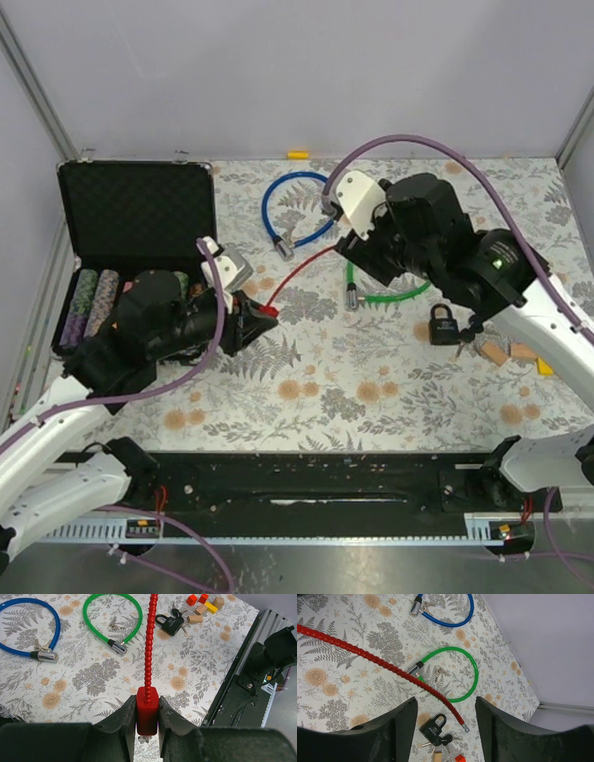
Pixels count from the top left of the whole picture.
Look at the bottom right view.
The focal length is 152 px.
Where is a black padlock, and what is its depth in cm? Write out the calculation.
Position in the image: (432, 726)
Endpoints: (425, 737), (445, 716)
Span in the image = √((445 − 425)² + (737 − 716)²) = 29 px
True span ≈ 8.8 cm
Distance = focal length × true span / span in the image = 152 × 8.8 / 29 = 46.1 cm
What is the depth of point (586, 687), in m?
0.545
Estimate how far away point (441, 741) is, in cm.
47.9
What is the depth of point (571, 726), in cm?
59.1
